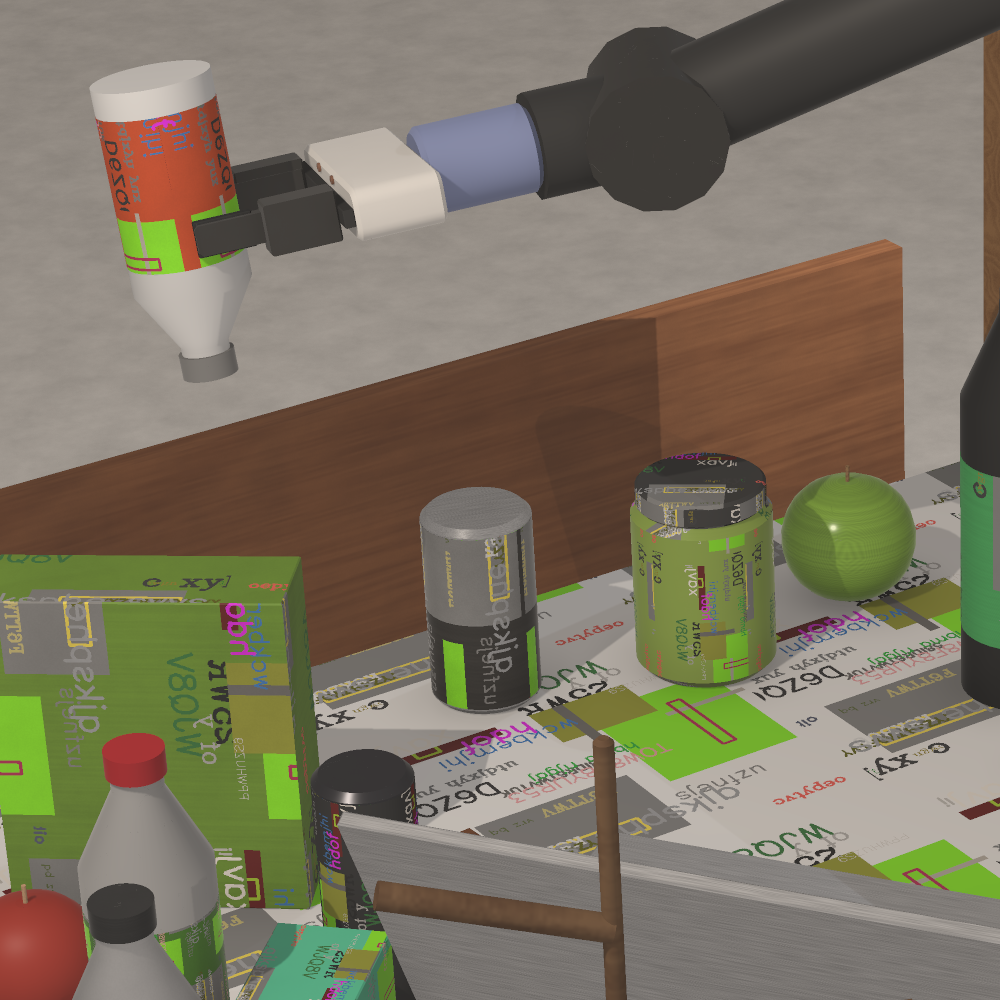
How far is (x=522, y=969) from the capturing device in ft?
5.857

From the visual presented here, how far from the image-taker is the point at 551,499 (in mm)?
2501

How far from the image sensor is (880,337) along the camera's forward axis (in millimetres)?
2599

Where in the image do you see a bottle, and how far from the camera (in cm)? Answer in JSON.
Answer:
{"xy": [164, 200], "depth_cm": 193.3}

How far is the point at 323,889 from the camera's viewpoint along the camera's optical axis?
1.909 m

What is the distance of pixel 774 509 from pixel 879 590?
1.020ft

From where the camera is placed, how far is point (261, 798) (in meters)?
2.003

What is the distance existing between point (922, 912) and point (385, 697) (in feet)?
1.353

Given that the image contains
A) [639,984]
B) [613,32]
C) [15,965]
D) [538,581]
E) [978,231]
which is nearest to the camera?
[639,984]

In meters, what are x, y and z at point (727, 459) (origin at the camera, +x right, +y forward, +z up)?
(0.136, 2.236, 0.024)

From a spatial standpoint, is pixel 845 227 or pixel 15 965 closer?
pixel 15 965

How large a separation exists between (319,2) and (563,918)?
4.091m

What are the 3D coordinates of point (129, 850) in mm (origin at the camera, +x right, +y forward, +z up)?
(-176, 1773, -166)

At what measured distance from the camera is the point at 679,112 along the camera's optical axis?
197.3cm

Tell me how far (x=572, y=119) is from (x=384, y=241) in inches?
104.82

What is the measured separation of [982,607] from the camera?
2.168 meters

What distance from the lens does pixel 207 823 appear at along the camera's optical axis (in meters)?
2.014

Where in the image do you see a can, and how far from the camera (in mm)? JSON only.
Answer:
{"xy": [481, 599], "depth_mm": 2181}

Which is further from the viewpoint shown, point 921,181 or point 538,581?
point 921,181
